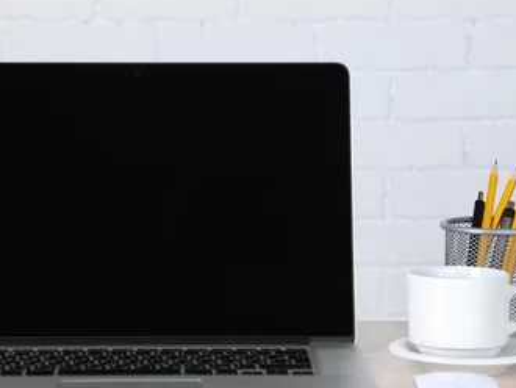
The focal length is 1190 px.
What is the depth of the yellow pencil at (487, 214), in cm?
138.8
